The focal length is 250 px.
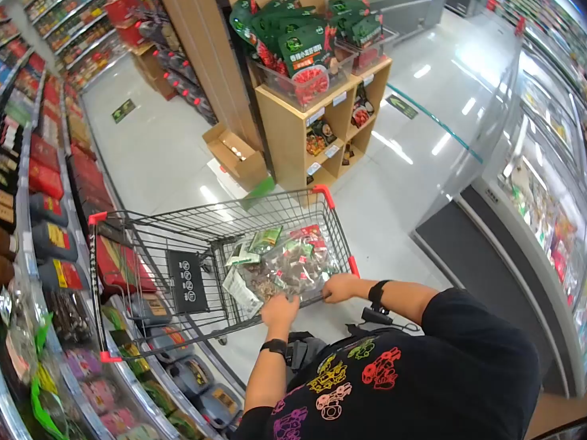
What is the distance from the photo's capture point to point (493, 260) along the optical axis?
7.105 ft

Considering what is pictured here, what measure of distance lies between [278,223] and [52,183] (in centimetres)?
130.4

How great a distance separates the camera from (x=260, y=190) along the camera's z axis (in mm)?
1415

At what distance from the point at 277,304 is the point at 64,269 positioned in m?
0.884

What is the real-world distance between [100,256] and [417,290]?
1272mm

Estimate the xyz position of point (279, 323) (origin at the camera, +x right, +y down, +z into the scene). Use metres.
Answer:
(-0.030, 0.245, 0.549)

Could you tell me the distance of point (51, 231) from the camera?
67.5 cm

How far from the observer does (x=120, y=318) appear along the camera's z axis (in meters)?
0.805

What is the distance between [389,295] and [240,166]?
0.993 m

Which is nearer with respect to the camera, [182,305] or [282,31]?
[282,31]

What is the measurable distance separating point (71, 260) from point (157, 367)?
0.610m

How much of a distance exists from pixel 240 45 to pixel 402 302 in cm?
85.9

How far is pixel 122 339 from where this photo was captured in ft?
2.461

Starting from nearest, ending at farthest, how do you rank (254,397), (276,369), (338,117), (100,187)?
1. (254,397)
2. (276,369)
3. (338,117)
4. (100,187)

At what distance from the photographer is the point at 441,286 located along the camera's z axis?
4.322 feet

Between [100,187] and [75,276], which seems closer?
[75,276]

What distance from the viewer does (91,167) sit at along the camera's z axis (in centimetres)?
143.0

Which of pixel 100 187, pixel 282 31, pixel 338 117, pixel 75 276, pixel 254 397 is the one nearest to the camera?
pixel 254 397

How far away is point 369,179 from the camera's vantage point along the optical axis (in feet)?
5.017

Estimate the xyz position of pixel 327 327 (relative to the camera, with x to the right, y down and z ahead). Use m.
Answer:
(0.214, 0.636, 1.359)

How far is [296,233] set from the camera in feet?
2.902

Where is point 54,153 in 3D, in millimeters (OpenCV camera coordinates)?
(-1638, -484, 1041)

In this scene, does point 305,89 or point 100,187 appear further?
point 100,187
